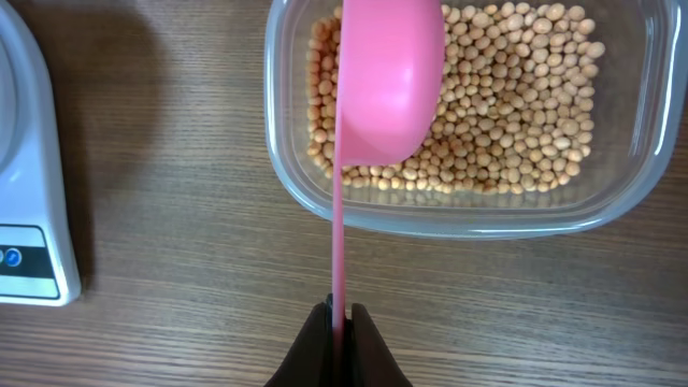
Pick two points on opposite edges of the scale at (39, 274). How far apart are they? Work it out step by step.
Actual size: about 17.0 cm
Edge pixels: (40, 52), (40, 304)
Size in the image = 304 - 52 = 252 px
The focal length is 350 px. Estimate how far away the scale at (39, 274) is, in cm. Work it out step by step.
Distance from the camera = focal length * actual size / size in the image = 350 * 17.0 / 252 = 23.6 cm
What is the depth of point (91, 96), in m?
0.230
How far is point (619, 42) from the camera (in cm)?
14.6
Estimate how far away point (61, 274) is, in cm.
23.5
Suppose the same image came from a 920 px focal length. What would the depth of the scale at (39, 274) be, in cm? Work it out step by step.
Distance from the camera = focal length * actual size / size in the image = 920 * 17.0 / 252 = 62.1 cm
